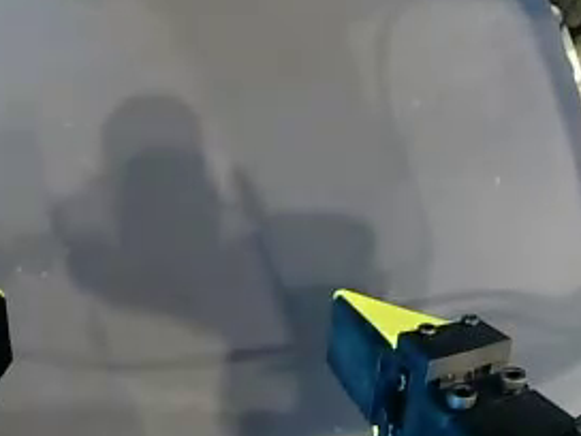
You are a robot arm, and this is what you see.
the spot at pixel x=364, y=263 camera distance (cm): 33.8
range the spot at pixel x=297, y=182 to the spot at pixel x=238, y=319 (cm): 10.4
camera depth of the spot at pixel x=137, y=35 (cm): 27.7
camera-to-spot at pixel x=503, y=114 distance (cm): 36.9
